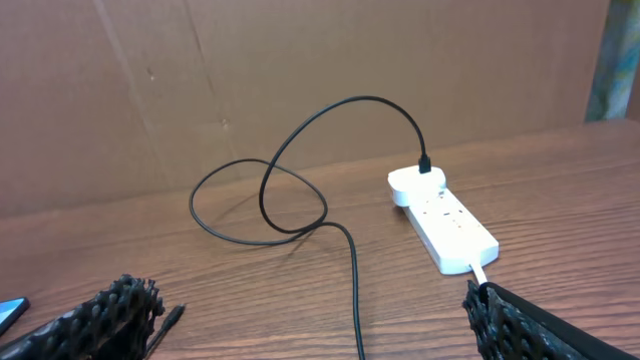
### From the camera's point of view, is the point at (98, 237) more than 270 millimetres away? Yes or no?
yes

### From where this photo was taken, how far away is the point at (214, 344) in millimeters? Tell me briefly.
It's 306 millimetres away.

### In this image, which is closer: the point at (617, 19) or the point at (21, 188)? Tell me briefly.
Going with the point at (617, 19).

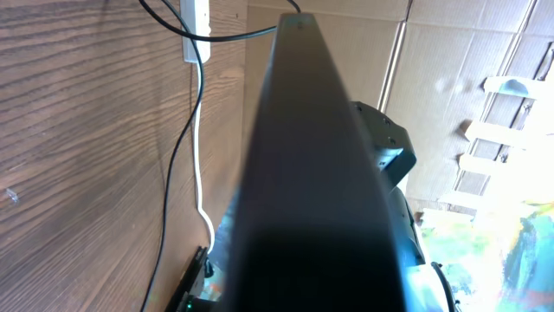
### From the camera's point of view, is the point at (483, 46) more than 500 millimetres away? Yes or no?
yes

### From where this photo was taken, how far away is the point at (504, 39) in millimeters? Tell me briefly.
It's 745 millimetres away.

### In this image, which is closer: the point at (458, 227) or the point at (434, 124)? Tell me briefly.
Going with the point at (434, 124).

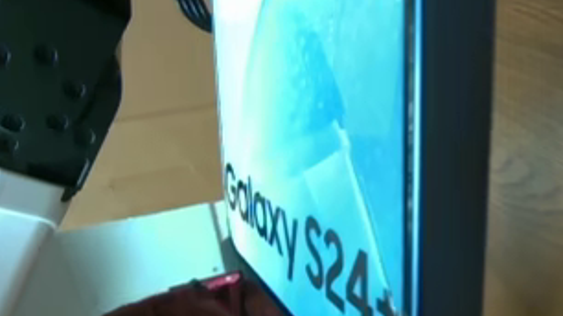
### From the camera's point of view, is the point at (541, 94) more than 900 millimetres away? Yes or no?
no

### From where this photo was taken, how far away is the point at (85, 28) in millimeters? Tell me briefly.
It's 203 millimetres away.

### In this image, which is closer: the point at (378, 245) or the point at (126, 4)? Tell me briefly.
Going with the point at (378, 245).

